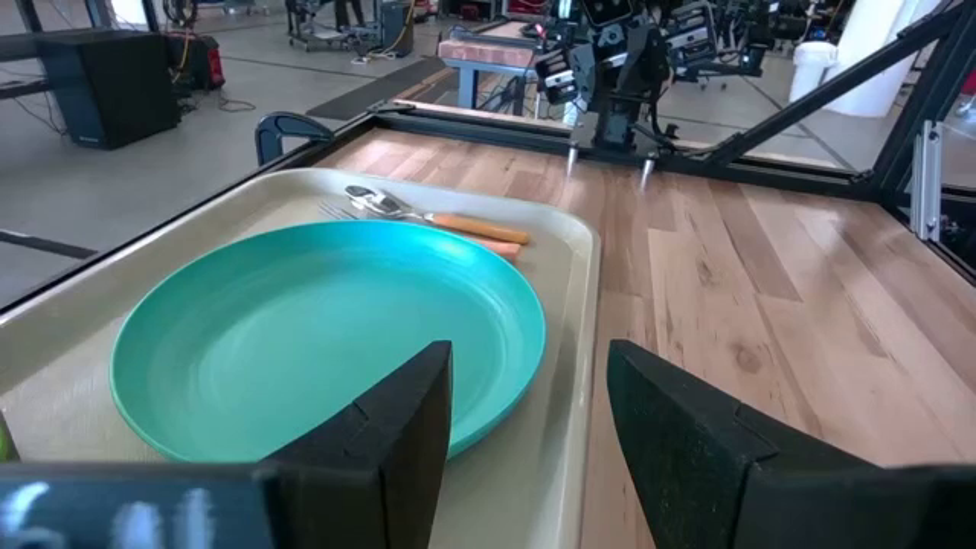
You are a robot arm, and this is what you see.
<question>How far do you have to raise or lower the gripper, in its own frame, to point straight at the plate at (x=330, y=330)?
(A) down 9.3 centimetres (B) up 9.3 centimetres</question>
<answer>(A)</answer>
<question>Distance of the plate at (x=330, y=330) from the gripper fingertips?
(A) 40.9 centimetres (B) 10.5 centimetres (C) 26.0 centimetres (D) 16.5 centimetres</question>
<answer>(C)</answer>
